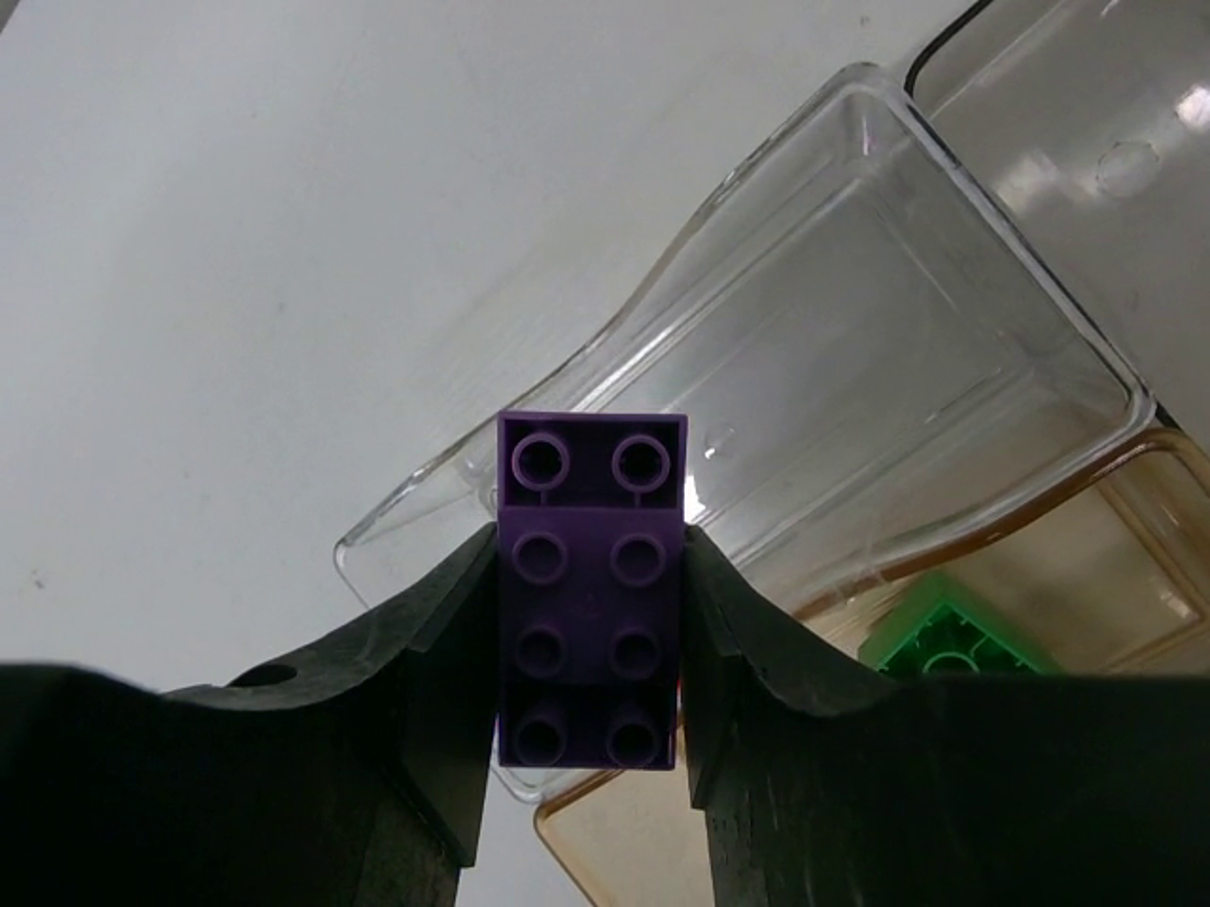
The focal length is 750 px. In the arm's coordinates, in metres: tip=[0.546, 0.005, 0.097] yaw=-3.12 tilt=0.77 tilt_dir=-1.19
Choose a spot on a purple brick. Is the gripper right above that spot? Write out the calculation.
Purple brick: at (590, 482)
Spot straight below the gripper: (592, 543)
Gap right in the picture ≈ 0.005 m
Gap up in the picture ≈ 0.015 m
Picture right, in the arm's axes = (cos(yaw), sin(yaw)) = (cos(-3.12), sin(-3.12)) = (-1.000, -0.022)
Picture up, in the arm's axes = (-sin(yaw), cos(yaw)) = (0.022, -1.000)
Move = gap right × picture right + gap up × picture up = 0.005 × (-1.000, -0.022) + 0.015 × (0.022, -1.000) = (-0.005, -0.015) m
New position = tip + move = (0.546, 0.005) + (-0.005, -0.015) = (0.541, -0.010) m
Length of the move = √((-0.005)² + (-0.015)²) = 0.016 m
Lined up (within 0.02 m)? 0.016 < 0.02, so yes
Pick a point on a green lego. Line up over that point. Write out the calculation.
Green lego: at (942, 628)
Spot straight below the gripper: (592, 543)
Gap right in the picture ≈ 0.070 m
Gap up in the picture ≈ -0.031 m
Picture right, in the arm's axes = (cos(yaw), sin(yaw)) = (cos(-3.12), sin(-3.12)) = (-1.000, -0.022)
Picture up, in the arm's axes = (-sin(yaw), cos(yaw)) = (0.022, -1.000)
Move = gap right × picture right + gap up × picture up = 0.070 × (-1.000, -0.022) + (-0.031) × (0.022, -1.000) = (-0.071, 0.029) m
New position = tip + move = (0.546, 0.005) + (-0.071, 0.029) = (0.475, 0.034) m
Length of the move = √((-0.071)² + 0.029²) = 0.077 m
Lined up before moving (within 0.02 m)? 0.077 ≥ 0.02, so no
